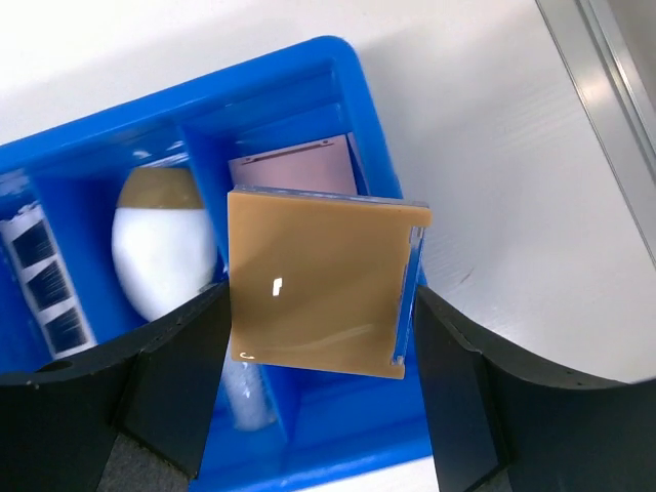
i need the depth for the spot at (373, 402)
A. 69 mm
B. 103 mm
C. 154 mm
D. 230 mm
=> D. 230 mm
Verify: the spot at (46, 29) has smaller depth from the camera than the spot at (400, 460).
A. Yes
B. No
=> B. No
Depth to the spot at (91, 260), please.
A. 501 mm
B. 229 mm
C. 2395 mm
D. 1096 mm
=> B. 229 mm
Q: distance between the spot at (328, 331) and the spot at (616, 159)?
A. 413 mm
B. 231 mm
=> B. 231 mm
Between the spot at (542, 25) and the spot at (328, 331), what's closest to the camera?
A. the spot at (542, 25)
B. the spot at (328, 331)
=> B. the spot at (328, 331)
